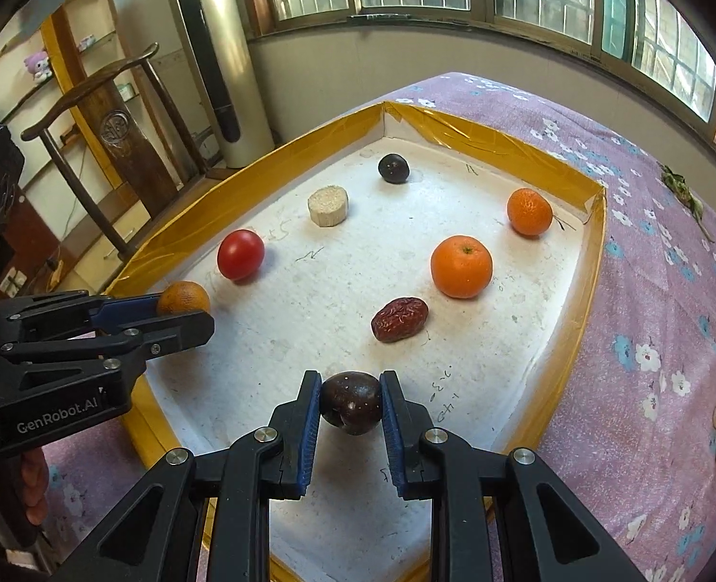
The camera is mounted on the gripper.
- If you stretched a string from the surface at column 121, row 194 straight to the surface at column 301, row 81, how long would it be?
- 1236 millimetres
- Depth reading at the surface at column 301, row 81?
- 1379 millimetres
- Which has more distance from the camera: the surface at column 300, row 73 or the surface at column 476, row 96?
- The surface at column 300, row 73
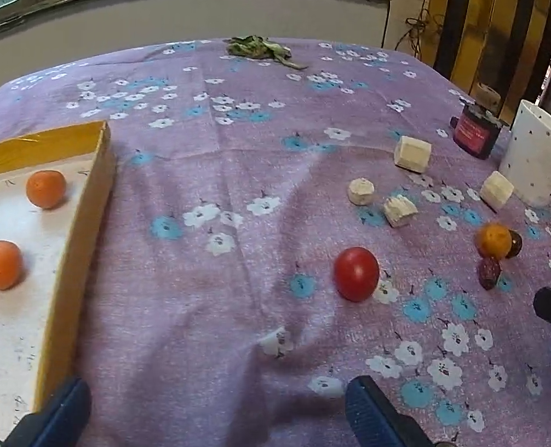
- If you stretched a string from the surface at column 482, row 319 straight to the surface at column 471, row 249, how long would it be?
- 71 millimetres
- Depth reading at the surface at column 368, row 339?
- 187 millimetres
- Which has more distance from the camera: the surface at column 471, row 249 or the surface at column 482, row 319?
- The surface at column 471, row 249
